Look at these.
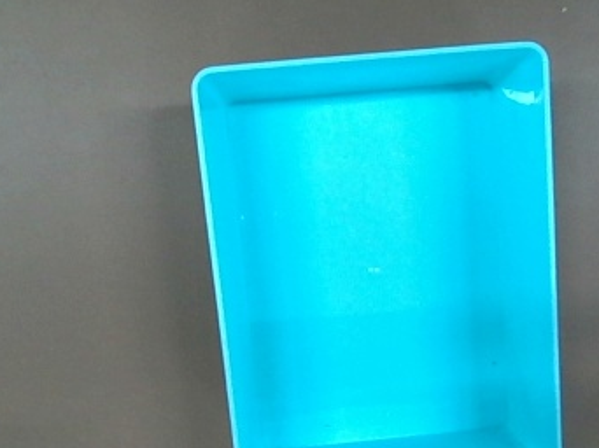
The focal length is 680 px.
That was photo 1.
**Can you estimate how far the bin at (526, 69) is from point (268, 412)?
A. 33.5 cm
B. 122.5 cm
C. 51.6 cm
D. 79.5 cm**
A

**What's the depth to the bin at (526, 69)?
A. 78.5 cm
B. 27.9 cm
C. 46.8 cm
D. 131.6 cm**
C

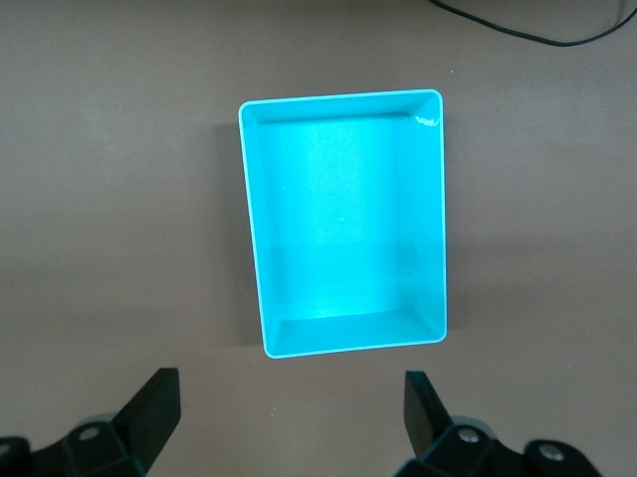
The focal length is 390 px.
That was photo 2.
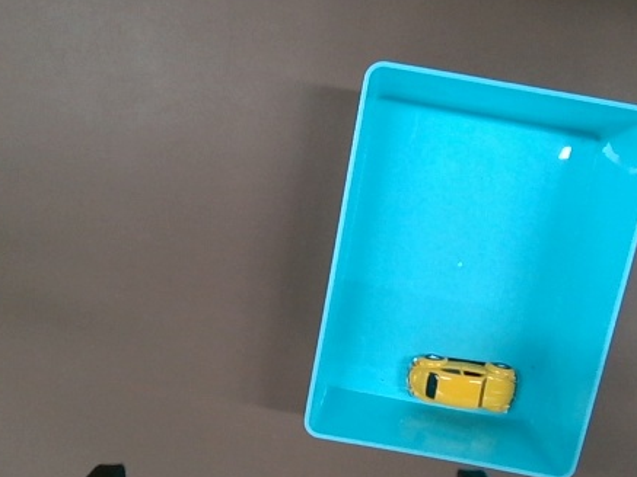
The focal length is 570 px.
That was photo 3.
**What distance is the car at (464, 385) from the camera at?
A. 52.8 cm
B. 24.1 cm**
A

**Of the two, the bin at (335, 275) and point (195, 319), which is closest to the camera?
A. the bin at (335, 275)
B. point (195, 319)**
A

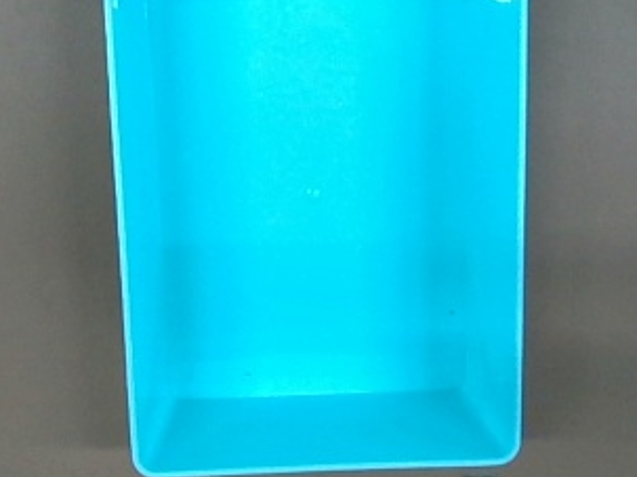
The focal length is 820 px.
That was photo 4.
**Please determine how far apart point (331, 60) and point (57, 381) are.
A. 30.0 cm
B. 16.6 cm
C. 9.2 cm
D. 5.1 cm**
A

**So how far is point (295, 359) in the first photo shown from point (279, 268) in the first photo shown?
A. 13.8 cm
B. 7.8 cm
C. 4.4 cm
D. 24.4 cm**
B

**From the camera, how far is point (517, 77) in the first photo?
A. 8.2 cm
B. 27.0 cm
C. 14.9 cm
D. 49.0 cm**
D

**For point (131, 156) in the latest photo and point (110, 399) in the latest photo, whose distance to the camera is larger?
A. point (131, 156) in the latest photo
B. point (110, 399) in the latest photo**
B

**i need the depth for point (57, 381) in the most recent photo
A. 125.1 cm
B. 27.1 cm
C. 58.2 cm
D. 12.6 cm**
C

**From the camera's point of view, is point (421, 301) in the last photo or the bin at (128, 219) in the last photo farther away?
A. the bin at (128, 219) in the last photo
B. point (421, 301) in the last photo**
B

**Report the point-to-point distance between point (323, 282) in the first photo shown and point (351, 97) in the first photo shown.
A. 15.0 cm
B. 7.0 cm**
A

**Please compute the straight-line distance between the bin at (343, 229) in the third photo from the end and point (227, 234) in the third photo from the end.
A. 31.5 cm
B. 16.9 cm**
B

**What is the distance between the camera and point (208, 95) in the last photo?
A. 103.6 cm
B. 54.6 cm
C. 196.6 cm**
B

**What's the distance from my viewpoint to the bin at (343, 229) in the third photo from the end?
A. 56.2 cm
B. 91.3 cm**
A

